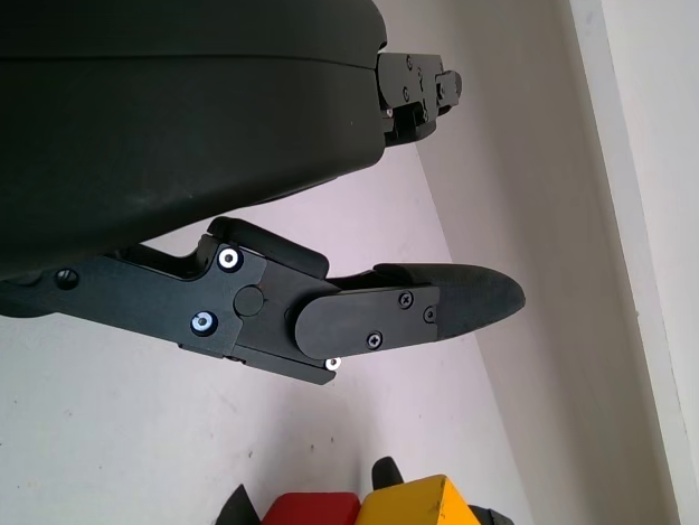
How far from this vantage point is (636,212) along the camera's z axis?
41.3cm

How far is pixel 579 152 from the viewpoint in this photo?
41.5 centimetres

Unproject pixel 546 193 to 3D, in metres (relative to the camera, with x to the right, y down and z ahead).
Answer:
(0.202, -0.071, 0.449)

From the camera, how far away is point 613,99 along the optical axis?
1.219 feet

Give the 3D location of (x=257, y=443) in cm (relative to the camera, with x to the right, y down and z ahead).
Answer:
(-4.9, 9.6, 23.2)

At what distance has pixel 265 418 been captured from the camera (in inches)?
9.44

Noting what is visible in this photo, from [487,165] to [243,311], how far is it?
1.406ft

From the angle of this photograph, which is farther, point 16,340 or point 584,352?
point 584,352

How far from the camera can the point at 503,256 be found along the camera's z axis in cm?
50.1

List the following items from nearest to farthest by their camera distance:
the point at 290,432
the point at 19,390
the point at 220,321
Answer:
1. the point at 220,321
2. the point at 19,390
3. the point at 290,432

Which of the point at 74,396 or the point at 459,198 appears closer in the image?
the point at 74,396

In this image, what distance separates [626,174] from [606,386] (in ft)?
0.913

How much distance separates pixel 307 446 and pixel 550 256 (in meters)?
0.348

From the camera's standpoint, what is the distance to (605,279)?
0.469 metres

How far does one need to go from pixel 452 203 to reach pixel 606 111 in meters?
0.171

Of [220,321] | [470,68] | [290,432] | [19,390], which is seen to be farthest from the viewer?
[470,68]

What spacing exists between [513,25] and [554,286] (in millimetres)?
275

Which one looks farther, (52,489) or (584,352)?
(584,352)

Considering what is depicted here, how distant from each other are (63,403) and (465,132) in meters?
0.414

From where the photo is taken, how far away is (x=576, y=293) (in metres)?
0.490

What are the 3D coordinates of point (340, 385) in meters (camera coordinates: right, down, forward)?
(-0.006, 0.083, 0.299)

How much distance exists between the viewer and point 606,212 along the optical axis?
1.416 feet

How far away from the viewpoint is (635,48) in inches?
14.48
